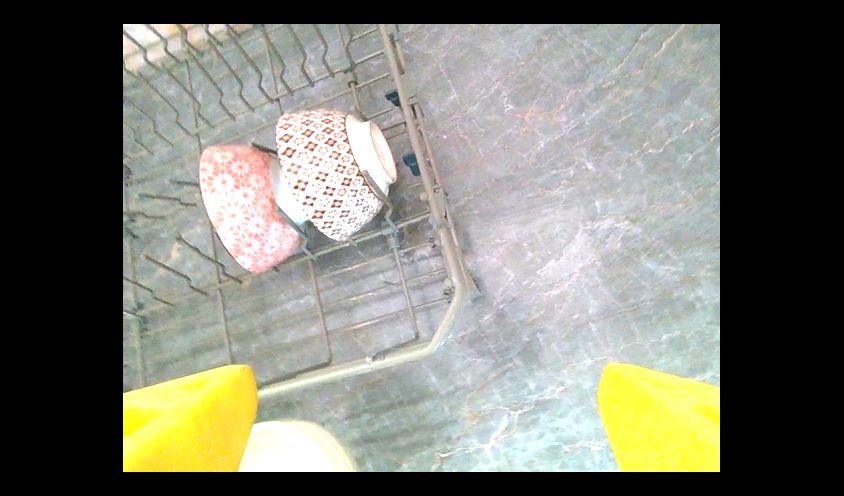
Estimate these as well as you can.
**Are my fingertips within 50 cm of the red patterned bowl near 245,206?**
yes

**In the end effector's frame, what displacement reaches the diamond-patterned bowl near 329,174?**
left by 7.0 cm; up by 0.2 cm; forward by 19.3 cm

